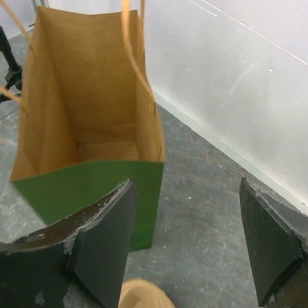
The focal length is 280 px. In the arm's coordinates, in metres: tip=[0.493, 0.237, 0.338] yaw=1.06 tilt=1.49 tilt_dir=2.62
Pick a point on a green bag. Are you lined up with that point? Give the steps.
Green bag: at (80, 186)
Where the gripper would land, going straight down: (149, 286)
Error right in the image ≈ -0.073 m
Error up in the image ≈ 0.034 m
Image right, in the arm's axes = (cos(yaw), sin(yaw)) = (cos(1.06), sin(1.06)) = (0.489, 0.872)
Image up, in the arm's axes = (-sin(yaw), cos(yaw)) = (-0.872, 0.489)
Move = error right * image right + error up * image up = -0.073 * (0.489, 0.872) + 0.034 * (-0.872, 0.489) = (-0.065, -0.047) m
New position = tip + move = (0.493, 0.237) + (-0.065, -0.047) = (0.428, 0.190) m
Distance to move = sqrt((-0.065)^2 + (-0.047)^2) = 0.080 m
Lined up (within 0.02 m)? 0.080 >= 0.02, so no
